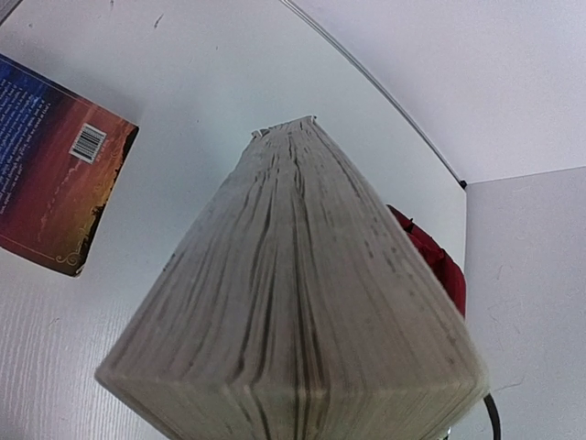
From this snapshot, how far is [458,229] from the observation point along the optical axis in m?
0.814

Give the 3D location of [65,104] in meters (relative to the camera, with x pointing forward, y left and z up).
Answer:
(0.212, 0.191, 0.096)

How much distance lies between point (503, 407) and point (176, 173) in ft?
3.137

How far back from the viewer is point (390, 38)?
1.683 feet

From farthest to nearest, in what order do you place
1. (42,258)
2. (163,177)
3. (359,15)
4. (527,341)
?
1. (527,341)
2. (359,15)
3. (163,177)
4. (42,258)

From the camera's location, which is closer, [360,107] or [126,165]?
[126,165]

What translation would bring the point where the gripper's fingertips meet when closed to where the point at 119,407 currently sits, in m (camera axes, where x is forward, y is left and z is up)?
(0.138, 0.160, -0.134)

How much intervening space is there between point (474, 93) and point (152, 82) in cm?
64.5

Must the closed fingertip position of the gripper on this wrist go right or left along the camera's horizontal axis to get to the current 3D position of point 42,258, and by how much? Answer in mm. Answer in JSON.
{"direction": "left", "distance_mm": 186}

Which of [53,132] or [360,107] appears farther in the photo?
[360,107]

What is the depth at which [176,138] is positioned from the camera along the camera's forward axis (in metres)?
0.308

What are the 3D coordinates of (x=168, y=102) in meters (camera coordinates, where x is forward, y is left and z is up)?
(0.305, 0.125, 0.120)

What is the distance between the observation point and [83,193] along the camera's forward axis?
21.9 cm

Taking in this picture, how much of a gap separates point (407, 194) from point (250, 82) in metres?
0.403

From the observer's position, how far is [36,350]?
19.3 cm

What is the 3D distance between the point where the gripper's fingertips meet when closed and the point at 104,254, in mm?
227

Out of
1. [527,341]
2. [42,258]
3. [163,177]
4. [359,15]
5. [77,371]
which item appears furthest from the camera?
[527,341]

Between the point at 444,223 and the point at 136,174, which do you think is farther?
the point at 444,223

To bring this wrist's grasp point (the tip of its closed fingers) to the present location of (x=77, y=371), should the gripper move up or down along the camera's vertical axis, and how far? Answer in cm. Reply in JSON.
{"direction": "down", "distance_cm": 9.0}

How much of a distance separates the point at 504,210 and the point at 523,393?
1.810ft

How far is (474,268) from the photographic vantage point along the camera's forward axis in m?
0.833

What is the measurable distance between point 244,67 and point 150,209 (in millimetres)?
223

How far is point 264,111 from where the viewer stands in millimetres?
389

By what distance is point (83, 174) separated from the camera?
0.221 meters

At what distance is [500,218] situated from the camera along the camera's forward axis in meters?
0.817

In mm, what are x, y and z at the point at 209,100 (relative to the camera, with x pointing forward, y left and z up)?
(338, 88, 132)

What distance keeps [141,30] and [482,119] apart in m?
0.742
